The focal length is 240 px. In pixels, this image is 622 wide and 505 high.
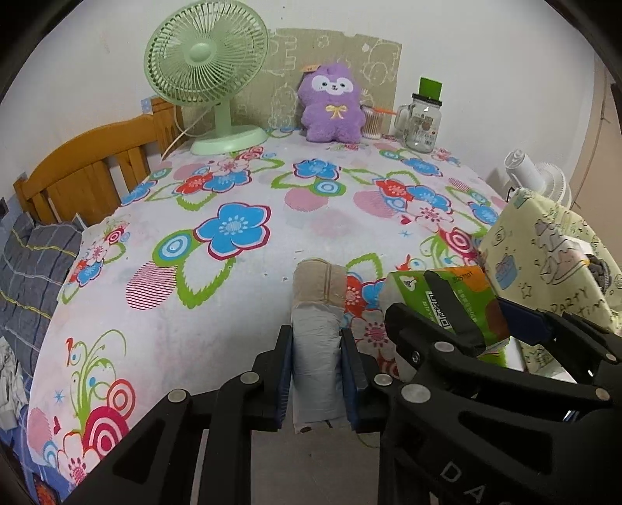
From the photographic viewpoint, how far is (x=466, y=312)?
4.36 inches

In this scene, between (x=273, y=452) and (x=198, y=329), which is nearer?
(x=273, y=452)

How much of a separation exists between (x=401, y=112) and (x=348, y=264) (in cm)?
46.2

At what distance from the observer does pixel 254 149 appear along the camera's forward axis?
41.6 cm

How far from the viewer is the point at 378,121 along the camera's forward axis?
474 millimetres

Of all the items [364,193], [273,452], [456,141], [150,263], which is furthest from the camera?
[456,141]

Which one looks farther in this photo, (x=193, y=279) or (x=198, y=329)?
(x=193, y=279)

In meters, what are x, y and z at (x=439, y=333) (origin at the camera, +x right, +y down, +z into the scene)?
(0.049, 0.024, 0.082)

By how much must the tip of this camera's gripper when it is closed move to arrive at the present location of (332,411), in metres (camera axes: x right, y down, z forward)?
(0.009, 0.027, -0.038)

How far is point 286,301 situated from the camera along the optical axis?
18.3cm

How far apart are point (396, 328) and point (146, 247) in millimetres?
255

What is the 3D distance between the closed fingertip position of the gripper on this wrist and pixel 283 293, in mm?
65

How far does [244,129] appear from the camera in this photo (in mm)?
458

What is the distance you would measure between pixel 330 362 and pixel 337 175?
0.304 m

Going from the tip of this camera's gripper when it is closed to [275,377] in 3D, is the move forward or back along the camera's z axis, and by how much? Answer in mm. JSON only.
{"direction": "back", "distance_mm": 52}

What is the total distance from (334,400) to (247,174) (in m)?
0.332

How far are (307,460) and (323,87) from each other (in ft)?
1.910

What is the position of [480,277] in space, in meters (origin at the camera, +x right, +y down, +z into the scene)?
(0.106, 0.004, 0.125)

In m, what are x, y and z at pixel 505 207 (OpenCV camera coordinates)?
(0.188, -0.062, 0.171)

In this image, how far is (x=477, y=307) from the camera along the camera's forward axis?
0.113 meters

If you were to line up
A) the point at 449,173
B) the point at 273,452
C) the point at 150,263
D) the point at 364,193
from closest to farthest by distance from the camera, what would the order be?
1. the point at 273,452
2. the point at 150,263
3. the point at 364,193
4. the point at 449,173

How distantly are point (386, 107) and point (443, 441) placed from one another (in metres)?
0.700

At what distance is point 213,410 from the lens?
0.059m

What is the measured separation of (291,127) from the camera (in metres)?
0.541

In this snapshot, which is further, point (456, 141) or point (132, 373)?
point (456, 141)

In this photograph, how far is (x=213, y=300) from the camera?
18.0cm

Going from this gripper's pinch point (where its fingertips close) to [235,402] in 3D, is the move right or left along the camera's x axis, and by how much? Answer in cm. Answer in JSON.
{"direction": "left", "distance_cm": 2.4}
